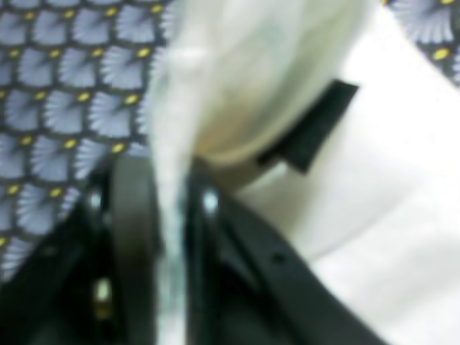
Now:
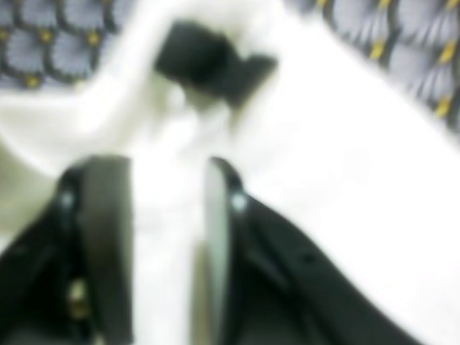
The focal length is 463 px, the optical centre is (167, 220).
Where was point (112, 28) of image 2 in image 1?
[151, 89]
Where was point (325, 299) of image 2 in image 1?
on the gripper
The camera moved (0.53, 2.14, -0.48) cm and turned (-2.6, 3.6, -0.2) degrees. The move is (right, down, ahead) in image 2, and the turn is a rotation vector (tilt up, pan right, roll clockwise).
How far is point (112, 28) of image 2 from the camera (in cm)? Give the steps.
In image 1: (151, 89)
Lens distortion: small
Corrected for the turn = (151, 89) rotated by (2.6, -3.6, 0.2) degrees = (122, 65)
Disparity in y = 65 - 28 = 37 px
Pixels from centre = 65 - 220 = -155 px
Depth = (focal length * move down - pixels from centre * move ahead) / disparity = (463 * 2.14 - (-155) * (-0.48)) / 37 = (990.82 - 74.4) / 37 = 916.42 / 37 = 24.8 cm
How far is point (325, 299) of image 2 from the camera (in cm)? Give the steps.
In image 1: it moves with the camera, so can't triangulate
Depth by eye: about 7.2 cm
